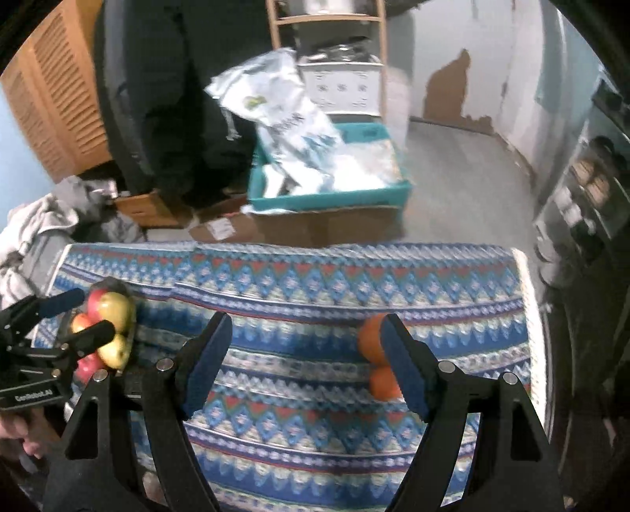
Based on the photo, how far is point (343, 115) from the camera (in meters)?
0.613

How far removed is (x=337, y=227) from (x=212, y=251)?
11.46 inches

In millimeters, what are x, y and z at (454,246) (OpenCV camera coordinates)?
(237, -13, 334)

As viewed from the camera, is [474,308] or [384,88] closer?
[474,308]

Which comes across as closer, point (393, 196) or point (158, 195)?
point (393, 196)

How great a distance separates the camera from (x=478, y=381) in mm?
63

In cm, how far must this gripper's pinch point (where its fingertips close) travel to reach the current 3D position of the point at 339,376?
20.3

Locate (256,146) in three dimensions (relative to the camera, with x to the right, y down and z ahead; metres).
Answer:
(-0.127, -0.283, 0.583)

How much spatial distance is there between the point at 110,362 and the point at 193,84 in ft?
1.945

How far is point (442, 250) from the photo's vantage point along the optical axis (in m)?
0.335

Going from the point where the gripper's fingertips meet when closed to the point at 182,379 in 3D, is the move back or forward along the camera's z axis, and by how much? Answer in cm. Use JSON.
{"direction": "back", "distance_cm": 6.4}

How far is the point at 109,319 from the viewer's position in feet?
0.942

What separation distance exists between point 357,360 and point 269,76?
57.8cm

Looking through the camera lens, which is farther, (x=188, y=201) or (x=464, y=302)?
(x=188, y=201)

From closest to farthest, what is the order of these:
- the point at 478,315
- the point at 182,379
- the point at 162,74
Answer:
the point at 182,379
the point at 478,315
the point at 162,74

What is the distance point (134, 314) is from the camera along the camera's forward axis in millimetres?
313

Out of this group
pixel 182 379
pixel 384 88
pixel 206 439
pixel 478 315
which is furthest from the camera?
pixel 384 88

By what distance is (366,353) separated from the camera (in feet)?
0.868

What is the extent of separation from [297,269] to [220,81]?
404mm

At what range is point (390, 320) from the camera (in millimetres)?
103

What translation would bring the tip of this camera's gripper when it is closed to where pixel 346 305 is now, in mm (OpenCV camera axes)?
(57, 35, 204)

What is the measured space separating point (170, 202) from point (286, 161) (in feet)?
1.923

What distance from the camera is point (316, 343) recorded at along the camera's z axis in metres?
0.314

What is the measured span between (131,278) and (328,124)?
589 mm

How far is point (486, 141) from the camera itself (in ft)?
3.738

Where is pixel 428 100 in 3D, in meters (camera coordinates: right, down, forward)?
(0.770, -0.962, 1.144)

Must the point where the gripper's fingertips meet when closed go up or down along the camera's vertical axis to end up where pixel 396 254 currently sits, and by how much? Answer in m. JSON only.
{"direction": "up", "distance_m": 0.037}
